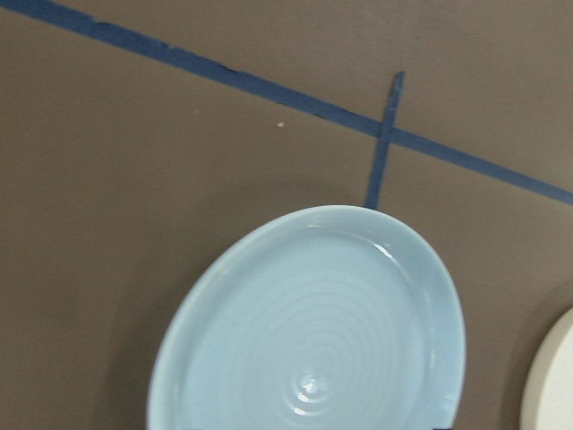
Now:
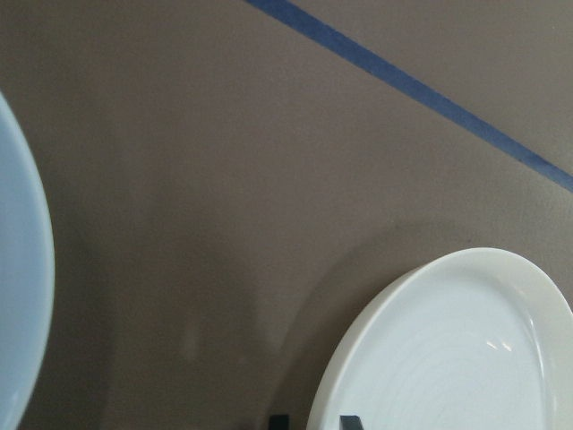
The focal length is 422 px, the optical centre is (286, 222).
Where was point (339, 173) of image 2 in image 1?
[545, 260]
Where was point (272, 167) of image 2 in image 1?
[518, 265]
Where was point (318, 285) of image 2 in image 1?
[538, 321]
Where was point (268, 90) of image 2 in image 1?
[514, 225]
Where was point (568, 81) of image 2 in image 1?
out of view
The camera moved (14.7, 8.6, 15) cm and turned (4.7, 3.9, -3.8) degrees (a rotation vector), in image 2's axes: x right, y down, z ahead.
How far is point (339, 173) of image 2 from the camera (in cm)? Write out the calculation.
In image 1: (545, 260)
Lens distortion: small
Without the rotation = (545, 260) rotated by (-4.7, -3.9, 3.8) degrees = (506, 309)
Parallax in x = 506 - 339 = 167 px
Pixels from centre = 506 - 286 = 220 px
Depth = (focal length · move right - pixels from centre · move ahead) / parallax = (422 · 14.7 - 220 · 15) / 167 = (6203.4 - 3300) / 167 = 2903.4 / 167 = 17.4 cm
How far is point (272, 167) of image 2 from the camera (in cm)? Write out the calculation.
In image 1: (518, 265)
Lens distortion: small
Without the rotation = (518, 265) rotated by (-4.7, -3.9, 3.8) degrees = (480, 312)
Parallax in x = 480 - 272 = 208 px
Pixels from centre = 480 - 286 = 194 px
Depth = (focal length · move right - pixels from centre · move ahead) / parallax = (422 · 14.7 - 194 · 15) / 208 = (6203.4 - 2910) / 208 = 3293.4 / 208 = 15.8 cm
